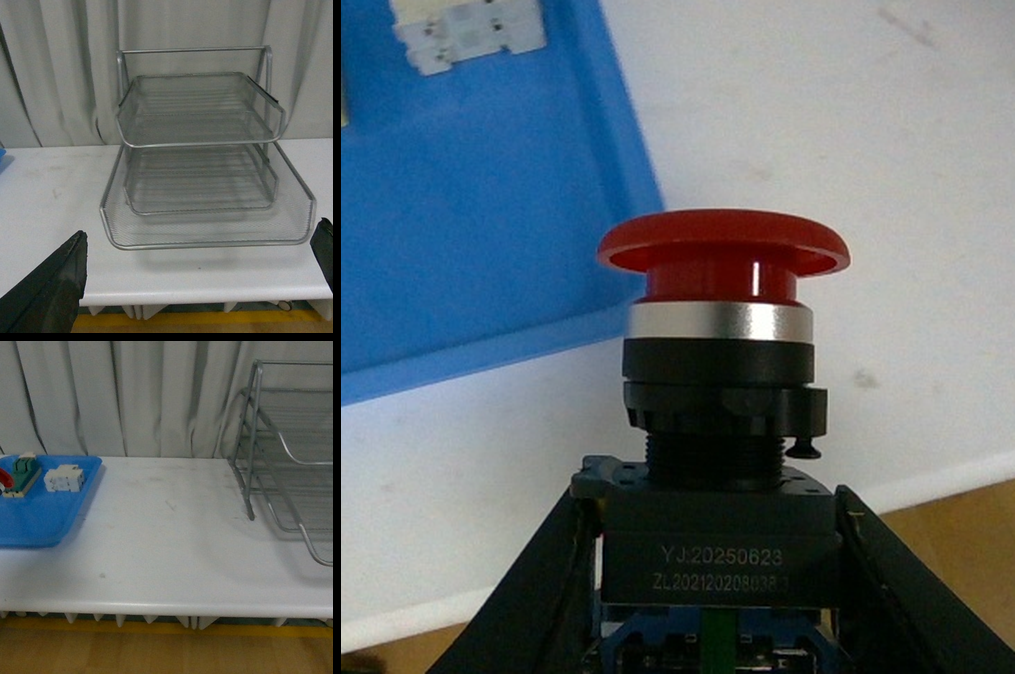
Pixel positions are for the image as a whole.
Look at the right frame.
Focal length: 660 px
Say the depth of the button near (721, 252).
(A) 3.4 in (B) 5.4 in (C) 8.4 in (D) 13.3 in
(A) 3.4 in
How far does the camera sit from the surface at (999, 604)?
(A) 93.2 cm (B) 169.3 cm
(A) 93.2 cm
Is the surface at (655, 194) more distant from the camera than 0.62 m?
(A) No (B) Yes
(A) No
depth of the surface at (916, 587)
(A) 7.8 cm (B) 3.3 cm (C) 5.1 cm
(A) 7.8 cm
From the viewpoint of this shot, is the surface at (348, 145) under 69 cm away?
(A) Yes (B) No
(A) Yes
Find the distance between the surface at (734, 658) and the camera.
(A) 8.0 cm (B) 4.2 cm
(A) 8.0 cm
